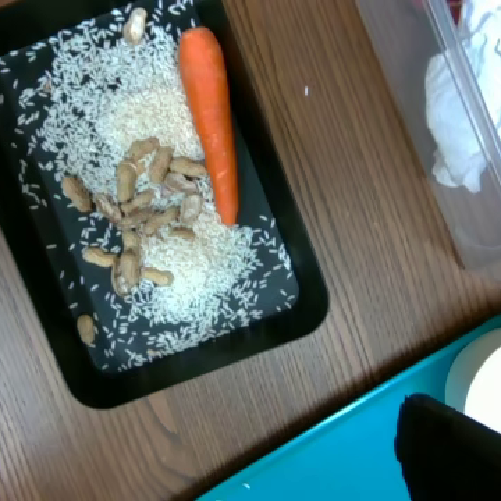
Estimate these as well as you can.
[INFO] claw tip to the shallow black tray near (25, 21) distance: 0.30 metres
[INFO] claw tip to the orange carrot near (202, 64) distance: 0.25 metres
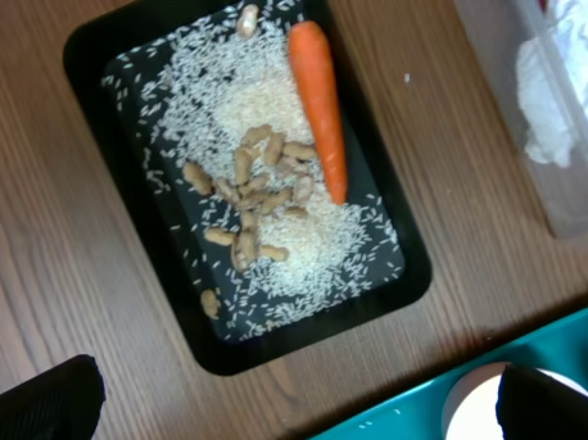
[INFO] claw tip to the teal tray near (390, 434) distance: 0.30 metres
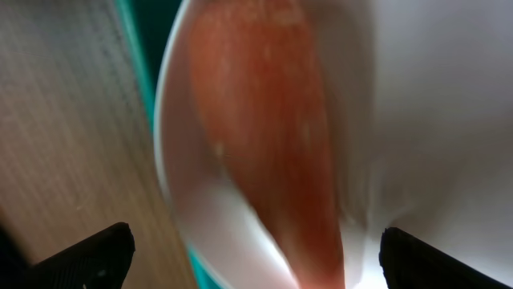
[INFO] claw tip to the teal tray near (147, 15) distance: 0.08 metres
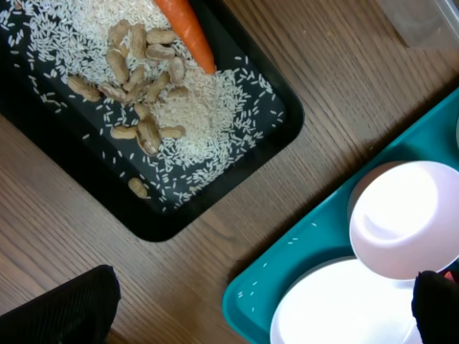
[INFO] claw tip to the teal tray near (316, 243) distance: 0.25 metres
